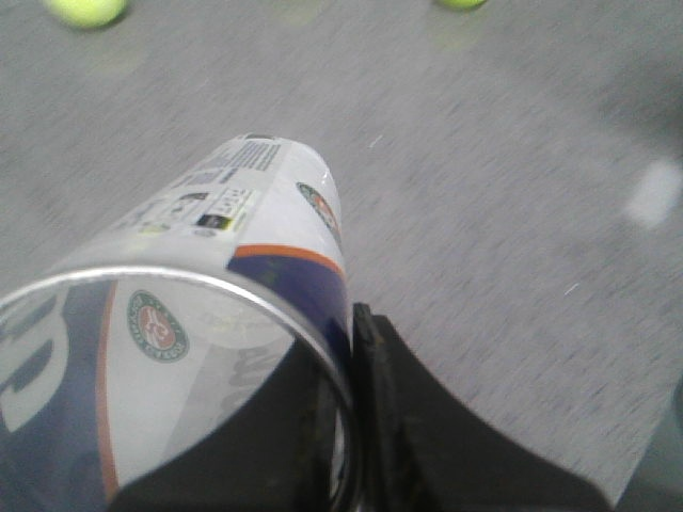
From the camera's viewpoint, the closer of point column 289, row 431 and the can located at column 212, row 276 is point column 289, row 431.
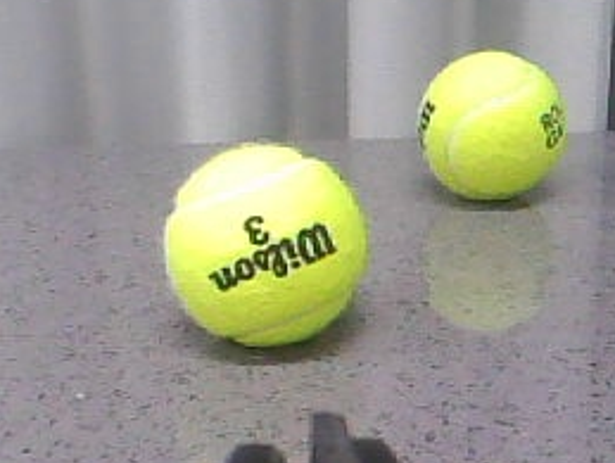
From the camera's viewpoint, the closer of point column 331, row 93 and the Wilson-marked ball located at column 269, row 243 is the Wilson-marked ball located at column 269, row 243.
